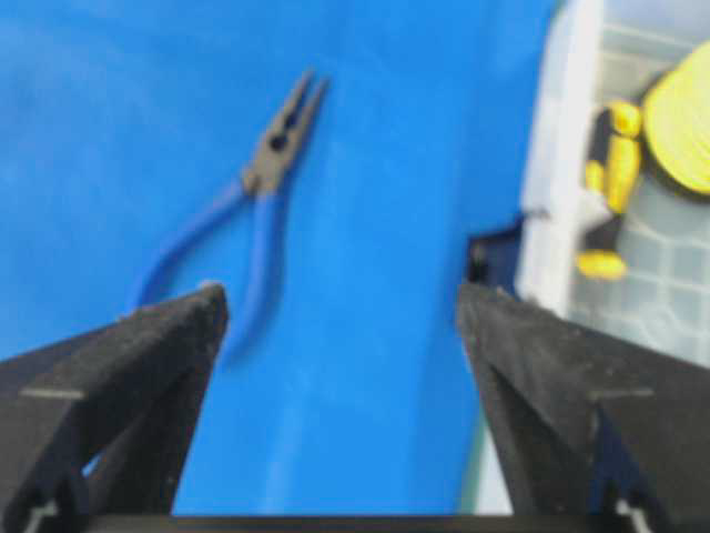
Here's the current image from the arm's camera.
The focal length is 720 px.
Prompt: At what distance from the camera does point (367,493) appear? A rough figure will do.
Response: 32 cm

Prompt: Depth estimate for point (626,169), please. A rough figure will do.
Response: 34 cm

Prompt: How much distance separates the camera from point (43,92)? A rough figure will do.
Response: 36 cm

